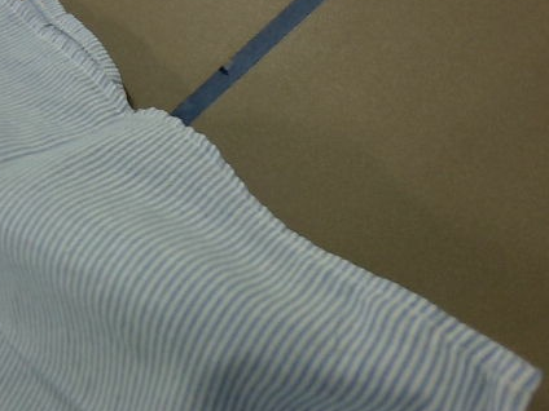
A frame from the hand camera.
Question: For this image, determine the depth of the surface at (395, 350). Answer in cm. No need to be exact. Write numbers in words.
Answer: fifteen centimetres

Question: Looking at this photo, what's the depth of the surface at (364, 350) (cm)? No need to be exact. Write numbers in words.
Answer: fifteen centimetres

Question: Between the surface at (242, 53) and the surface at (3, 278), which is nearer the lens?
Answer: the surface at (3, 278)

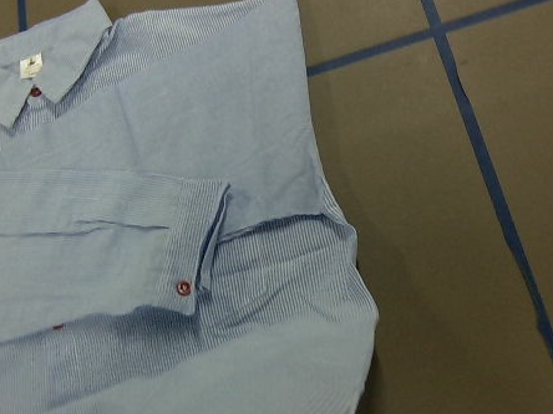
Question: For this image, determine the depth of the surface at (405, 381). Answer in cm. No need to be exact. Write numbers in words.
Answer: forty-one centimetres

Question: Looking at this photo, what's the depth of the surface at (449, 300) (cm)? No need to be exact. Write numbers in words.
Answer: forty-three centimetres

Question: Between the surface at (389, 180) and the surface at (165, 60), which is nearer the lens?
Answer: the surface at (389, 180)

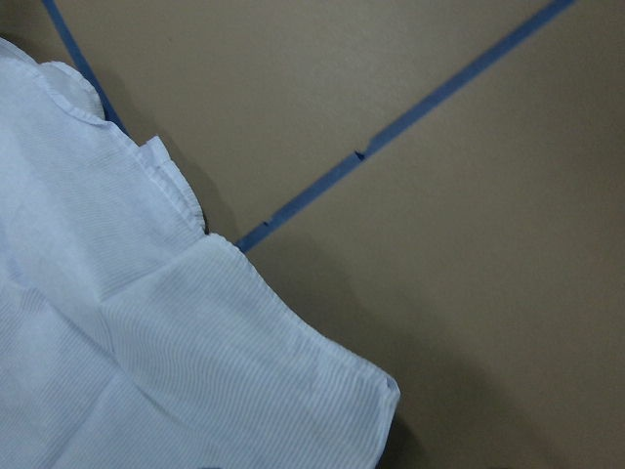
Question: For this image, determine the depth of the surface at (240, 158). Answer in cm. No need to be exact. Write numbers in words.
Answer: thirty centimetres

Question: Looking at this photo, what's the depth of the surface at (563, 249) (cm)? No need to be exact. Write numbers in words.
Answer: twenty-three centimetres

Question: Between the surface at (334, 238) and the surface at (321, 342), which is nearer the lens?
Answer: the surface at (321, 342)

